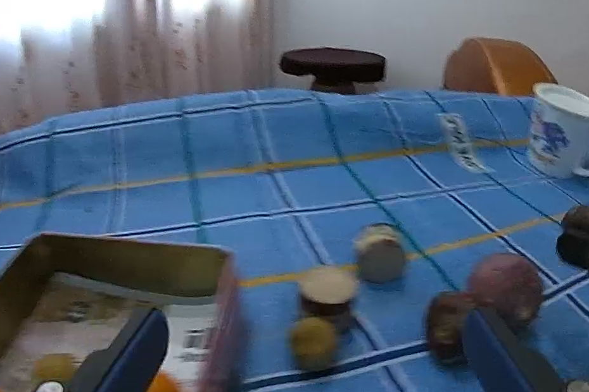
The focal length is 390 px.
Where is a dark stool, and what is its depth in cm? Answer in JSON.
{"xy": [333, 64], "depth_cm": 197.3}
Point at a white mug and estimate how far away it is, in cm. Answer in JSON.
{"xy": [563, 141], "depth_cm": 38.9}
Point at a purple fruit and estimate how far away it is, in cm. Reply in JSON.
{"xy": [505, 285], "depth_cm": 19.5}
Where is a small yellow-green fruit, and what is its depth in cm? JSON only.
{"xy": [52, 367], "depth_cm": 15.2}
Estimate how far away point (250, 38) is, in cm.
214.7
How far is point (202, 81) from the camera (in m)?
1.778
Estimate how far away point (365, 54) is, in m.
2.173
